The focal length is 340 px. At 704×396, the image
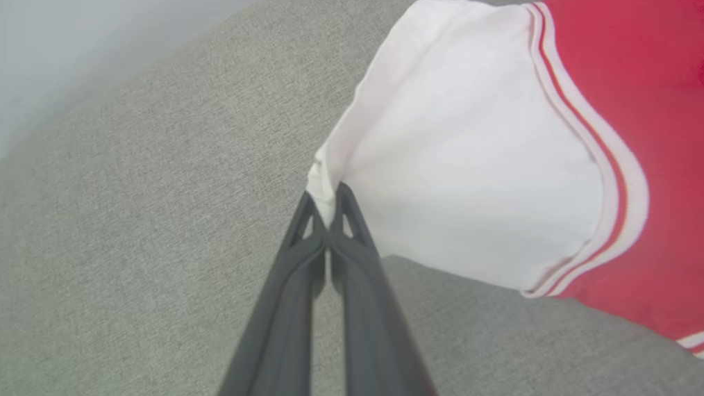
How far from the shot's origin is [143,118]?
25.1 centimetres

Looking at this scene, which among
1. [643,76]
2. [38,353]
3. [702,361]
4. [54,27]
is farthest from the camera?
[54,27]

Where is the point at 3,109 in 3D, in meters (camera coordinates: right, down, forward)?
(-0.486, -0.121, 0.425)

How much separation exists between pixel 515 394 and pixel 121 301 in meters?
0.235

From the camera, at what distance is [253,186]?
0.713ft

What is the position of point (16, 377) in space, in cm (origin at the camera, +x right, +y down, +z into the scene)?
(-23.1, 12.5, 22.1)

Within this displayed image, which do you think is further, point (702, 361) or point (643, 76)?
point (643, 76)

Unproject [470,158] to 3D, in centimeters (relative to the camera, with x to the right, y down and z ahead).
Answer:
(6.2, -2.1, 17.9)

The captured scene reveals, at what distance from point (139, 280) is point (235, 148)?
10.5 centimetres

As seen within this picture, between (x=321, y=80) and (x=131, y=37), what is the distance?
334mm

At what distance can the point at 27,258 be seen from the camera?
0.239 meters

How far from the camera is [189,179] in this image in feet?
0.746

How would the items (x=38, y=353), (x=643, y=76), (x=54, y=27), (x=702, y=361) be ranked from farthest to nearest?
(x=54, y=27) > (x=38, y=353) > (x=643, y=76) > (x=702, y=361)

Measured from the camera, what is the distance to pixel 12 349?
0.741 feet

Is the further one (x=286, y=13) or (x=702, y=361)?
(x=286, y=13)

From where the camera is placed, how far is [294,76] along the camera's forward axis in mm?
235

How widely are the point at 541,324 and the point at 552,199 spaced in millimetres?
64

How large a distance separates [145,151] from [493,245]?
24.1 centimetres

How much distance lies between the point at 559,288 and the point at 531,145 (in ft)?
0.250

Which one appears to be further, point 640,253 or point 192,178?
point 192,178

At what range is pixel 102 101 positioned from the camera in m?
0.264

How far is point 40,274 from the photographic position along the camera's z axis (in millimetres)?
234

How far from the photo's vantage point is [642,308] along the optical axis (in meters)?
0.174
